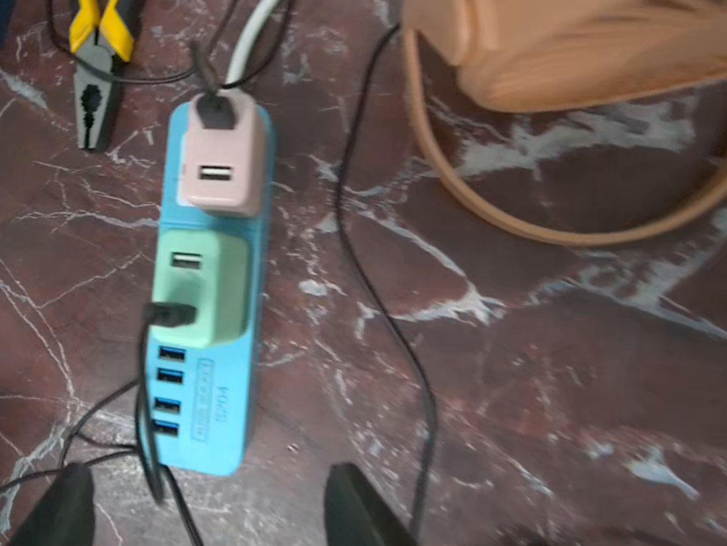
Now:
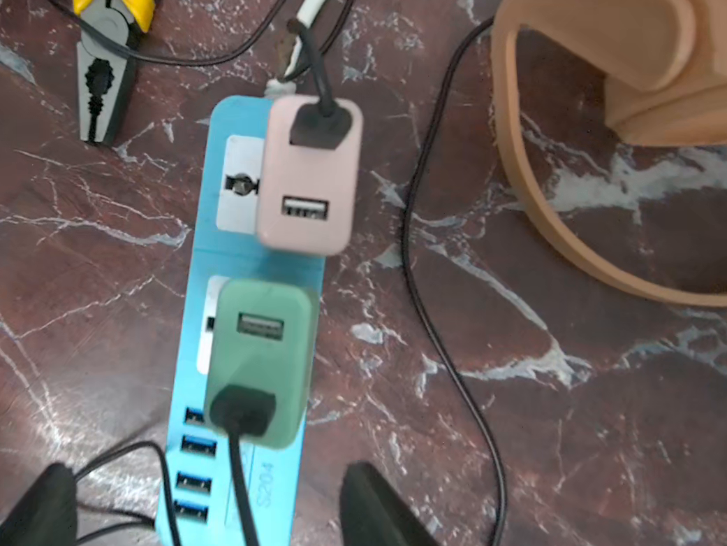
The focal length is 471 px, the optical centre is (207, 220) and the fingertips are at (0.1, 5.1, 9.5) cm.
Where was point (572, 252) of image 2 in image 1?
[478, 208]
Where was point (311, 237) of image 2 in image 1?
[221, 195]
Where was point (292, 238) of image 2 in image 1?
[208, 197]
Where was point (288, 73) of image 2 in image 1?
[232, 81]
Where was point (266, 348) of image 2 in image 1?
[188, 275]
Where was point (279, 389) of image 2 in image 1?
[199, 304]
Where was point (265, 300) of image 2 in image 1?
[189, 242]
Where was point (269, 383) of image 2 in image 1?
[191, 299]
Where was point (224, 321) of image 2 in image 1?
[163, 262]
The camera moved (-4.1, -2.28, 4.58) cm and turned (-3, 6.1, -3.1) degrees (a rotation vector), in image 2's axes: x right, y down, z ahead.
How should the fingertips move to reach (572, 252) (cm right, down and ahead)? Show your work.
Match in image 1: (478, 208)
Lens distortion: small
Without the rotation = (478, 208) rotated by (3, -6.1, 3.1) degrees = (416, 197)
Disparity in x = 416 - 572 = -156 px
Pixels from centre = 416 - 207 = 209 px
Depth = (focal length × move right - pixels from centre × move ahead) / disparity = (471 × (-4.1) - 209 × 4.58) / (-156) = (-1931.1 - 957.22) / (-156) = -2888.32 / (-156) = 18.5 cm
Right of the camera = (x - centre x) × depth / focal length = (572 - 207) × 18.5 / 471 = 14.3 cm
Down from the camera = (y - centre y) × depth / focal length = (252 - 220) × 18.5 / 471 = 1.3 cm
Offset = (right, down, depth) - fingertips = (14.3, 1.3, 18.5) - (0.1, 5.1, 9.5) = (14.2, -3.8, 9.0) cm
Would the fingertips close on that exact spot? no
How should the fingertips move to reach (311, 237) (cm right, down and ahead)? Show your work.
Match in image 1: (221, 195)
Lens distortion: small
Without the rotation = (221, 195) rotated by (3, -6.1, 3.1) degrees = (173, 170)
Disparity in x = 173 - 311 = -138 px
Pixels from centre = 173 - 207 = -34 px
Depth = (focal length × move right - pixels from centre × move ahead) / disparity = (471 × (-4.1) - (-34) × 4.58) / (-138) = (-1931.1 - (-155.72)) / (-138) = -1775.38 / (-138) = 12.9 cm
Right of the camera = (x - centre x) × depth / focal length = (311 - 207) × 12.9 / 471 = 2.8 cm
Down from the camera = (y - centre y) × depth / focal length = (237 - 220) × 12.9 / 471 = 0.5 cm
Offset = (right, down, depth) - fingertips = (2.8, 0.5, 12.9) - (0.1, 5.1, 9.5) = (2.7, -4.6, 3.4) cm
Would the fingertips close on that exact spot? no
